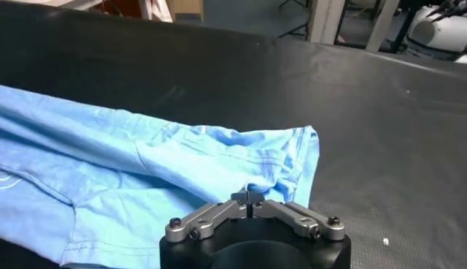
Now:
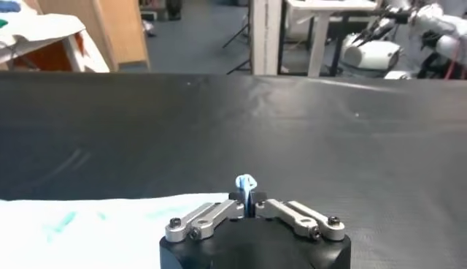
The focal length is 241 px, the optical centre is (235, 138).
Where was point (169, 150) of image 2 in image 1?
[241, 97]
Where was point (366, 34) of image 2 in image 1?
[447, 8]
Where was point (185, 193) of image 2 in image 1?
[253, 130]
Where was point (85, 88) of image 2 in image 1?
[169, 37]
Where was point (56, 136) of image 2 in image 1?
[153, 74]
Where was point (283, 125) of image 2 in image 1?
[337, 91]
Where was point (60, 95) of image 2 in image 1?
[151, 41]
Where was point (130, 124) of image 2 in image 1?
[209, 73]
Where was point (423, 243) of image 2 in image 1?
[435, 196]
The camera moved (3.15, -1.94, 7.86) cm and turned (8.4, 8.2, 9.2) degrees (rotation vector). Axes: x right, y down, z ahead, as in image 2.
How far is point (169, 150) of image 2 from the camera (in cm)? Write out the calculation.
Match in image 1: (241, 97)
Lens distortion: small
With the camera's turn undone = (241, 97) rotated by (-8.4, -8.2, -9.2) degrees = (203, 135)
Shift in x = 203 - 169 = 34 px
Pixels from centre = 203 - 235 = -32 px
Depth = (focal length · move right - pixels from centre · move ahead) / shift = (241 · 3.15 - (-32) · 7.86) / 34 = (759.15 - (-251.52)) / 34 = 1010.67 / 34 = 29.7 cm
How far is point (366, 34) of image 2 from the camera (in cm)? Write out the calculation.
Match in image 1: (447, 8)
Lens distortion: small
With the camera's turn undone = (447, 8) rotated by (-8.4, -8.2, -9.2) degrees = (365, 36)
Shift in y = 36 - 34 = 2 px, too small to triangulate
Estimated depth ≈ 173.0 cm
